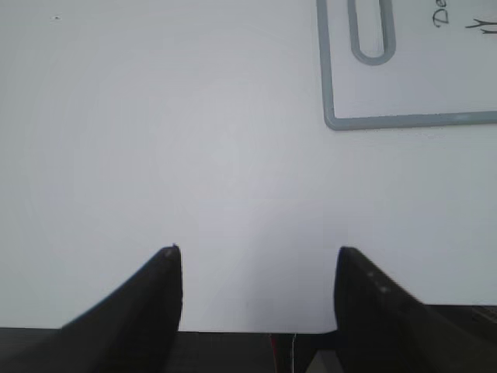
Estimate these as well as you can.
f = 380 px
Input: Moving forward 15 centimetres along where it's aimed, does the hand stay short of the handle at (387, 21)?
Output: yep
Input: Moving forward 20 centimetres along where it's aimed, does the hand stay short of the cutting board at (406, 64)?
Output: yep
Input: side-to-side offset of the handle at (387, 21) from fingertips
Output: right 0.121 metres
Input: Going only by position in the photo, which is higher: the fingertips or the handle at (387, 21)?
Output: the handle at (387, 21)
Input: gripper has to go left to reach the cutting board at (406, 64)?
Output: nope
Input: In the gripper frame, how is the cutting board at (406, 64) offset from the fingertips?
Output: right 0.136 metres, up 0.045 metres and forward 0.257 metres
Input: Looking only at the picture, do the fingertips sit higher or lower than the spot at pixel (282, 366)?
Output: higher
